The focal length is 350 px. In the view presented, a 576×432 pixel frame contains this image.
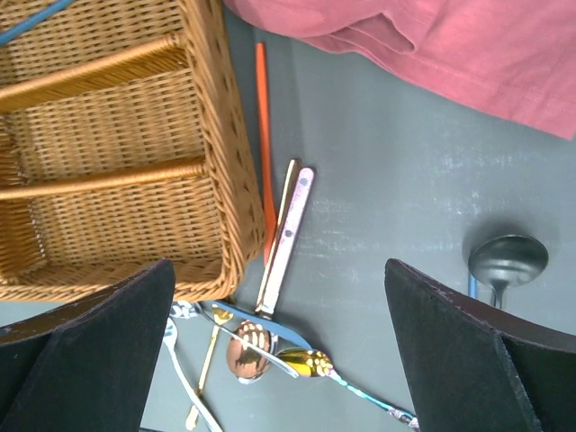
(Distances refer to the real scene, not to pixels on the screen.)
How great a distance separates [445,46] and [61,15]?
1.088 ft

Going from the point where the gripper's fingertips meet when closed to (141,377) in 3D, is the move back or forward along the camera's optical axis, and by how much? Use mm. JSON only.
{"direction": "back", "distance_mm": 35}

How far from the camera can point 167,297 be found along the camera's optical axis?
0.458ft

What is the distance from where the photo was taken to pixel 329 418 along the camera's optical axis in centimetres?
34.5

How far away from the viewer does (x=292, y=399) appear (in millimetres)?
353

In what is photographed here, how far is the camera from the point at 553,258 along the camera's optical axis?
25.5cm

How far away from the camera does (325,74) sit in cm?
27.2

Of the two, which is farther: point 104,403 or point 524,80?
point 524,80

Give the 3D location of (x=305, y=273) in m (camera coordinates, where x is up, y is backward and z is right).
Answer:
(-0.048, -0.316, 0.016)

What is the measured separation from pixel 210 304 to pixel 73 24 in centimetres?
29.0

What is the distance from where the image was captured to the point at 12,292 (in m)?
0.349

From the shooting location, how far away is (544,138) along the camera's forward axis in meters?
0.240

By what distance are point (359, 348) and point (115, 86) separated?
32.6 centimetres

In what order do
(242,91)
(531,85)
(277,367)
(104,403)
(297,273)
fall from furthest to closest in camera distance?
(277,367), (297,273), (242,91), (531,85), (104,403)

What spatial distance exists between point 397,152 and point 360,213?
5.6 centimetres

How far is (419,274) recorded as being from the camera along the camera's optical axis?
122 mm

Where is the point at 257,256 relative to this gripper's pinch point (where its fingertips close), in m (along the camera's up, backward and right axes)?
(-0.015, -0.177, -0.024)

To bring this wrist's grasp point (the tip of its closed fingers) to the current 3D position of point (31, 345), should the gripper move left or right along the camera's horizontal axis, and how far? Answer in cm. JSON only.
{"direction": "left", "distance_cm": 4.4}

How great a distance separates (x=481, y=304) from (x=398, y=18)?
0.193 m

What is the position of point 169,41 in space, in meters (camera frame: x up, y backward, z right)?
(0.119, -0.235, -0.079)

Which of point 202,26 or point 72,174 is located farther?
point 72,174

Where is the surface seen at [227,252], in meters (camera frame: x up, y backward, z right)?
(-0.025, -0.259, -0.045)

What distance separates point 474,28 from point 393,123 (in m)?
0.078

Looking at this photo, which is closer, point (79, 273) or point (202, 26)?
point (202, 26)

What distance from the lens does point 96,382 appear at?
8.7cm

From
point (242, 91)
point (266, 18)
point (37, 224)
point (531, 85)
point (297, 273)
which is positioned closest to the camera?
point (531, 85)

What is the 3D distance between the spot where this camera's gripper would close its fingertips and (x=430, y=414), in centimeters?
7.5
